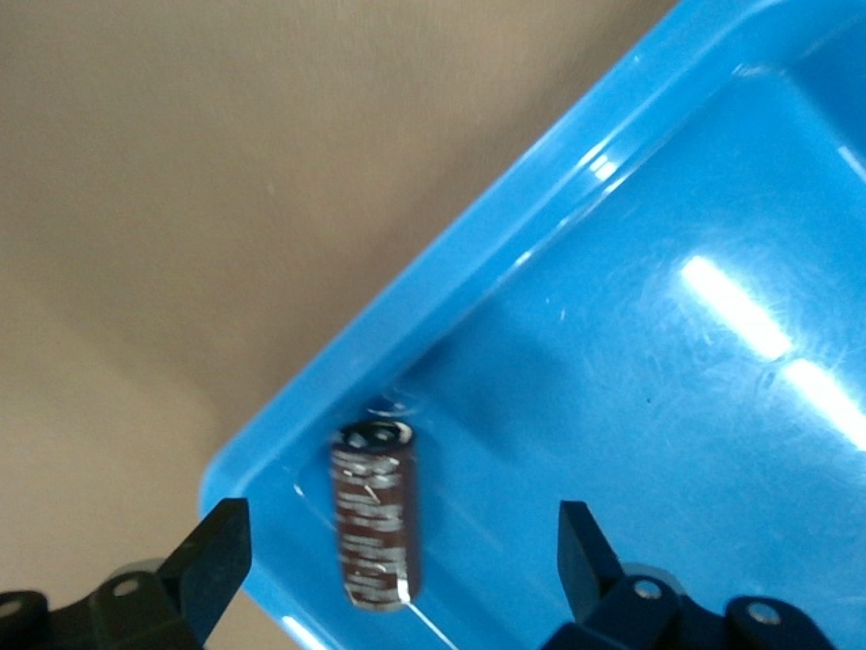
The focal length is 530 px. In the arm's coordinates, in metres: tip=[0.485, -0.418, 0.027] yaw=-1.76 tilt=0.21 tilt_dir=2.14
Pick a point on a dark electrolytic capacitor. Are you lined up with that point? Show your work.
Dark electrolytic capacitor: at (371, 452)
Spot straight below the gripper: (412, 505)
Error right in the image ≈ -0.012 m
Error up in the image ≈ 0.021 m
Image right, in the arm's axes = (cos(yaw), sin(yaw)) = (cos(-1.76), sin(-1.76)) = (-0.188, -0.982)
Image up, in the arm's axes = (-sin(yaw), cos(yaw)) = (0.982, -0.188)
Move = error right × image right + error up × image up = -0.012 × (-0.188, -0.982) + 0.021 × (0.982, -0.188) = (0.023, 0.008) m
New position = tip + move = (0.485, -0.418) + (0.023, 0.008) = (0.508, -0.410) m
Length of the move = √(0.023² + 0.008²) = 0.024 m
Lined up (within 0.02 m)? 0.024 ≥ 0.02, so no
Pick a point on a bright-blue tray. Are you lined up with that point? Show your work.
Bright-blue tray: at (629, 337)
Spot straight below the gripper: (412, 505)
Error right in the image ≈ 0.070 m
Error up in the image ≈ 0.056 m
Image right, in the arm's axes = (cos(yaw), sin(yaw)) = (cos(-1.76), sin(-1.76)) = (-0.188, -0.982)
Image up, in the arm's axes = (-sin(yaw), cos(yaw)) = (0.982, -0.188)
Move = error right × image right + error up × image up = 0.070 × (-0.188, -0.982) + 0.056 × (0.982, -0.188) = (0.042, -0.079) m
New position = tip + move = (0.485, -0.418) + (0.042, -0.079) = (0.527, -0.497) m
Length of the move = √(0.042² + (-0.079)²) = 0.089 m
Lined up (within 0.02 m)? 0.089 ≥ 0.02, so no
